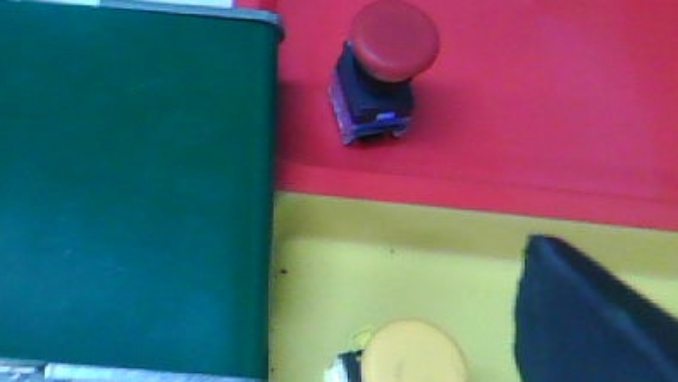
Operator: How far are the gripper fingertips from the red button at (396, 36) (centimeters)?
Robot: approximately 25.1cm
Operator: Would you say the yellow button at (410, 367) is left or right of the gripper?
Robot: right
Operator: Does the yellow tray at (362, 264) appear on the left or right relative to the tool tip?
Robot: right
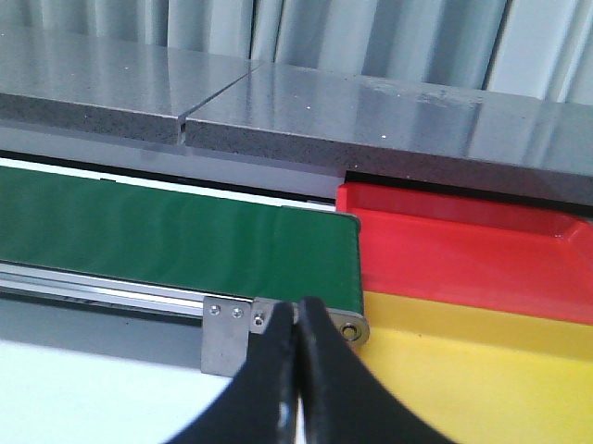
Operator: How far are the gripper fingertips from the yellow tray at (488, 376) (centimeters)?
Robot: approximately 30.4cm
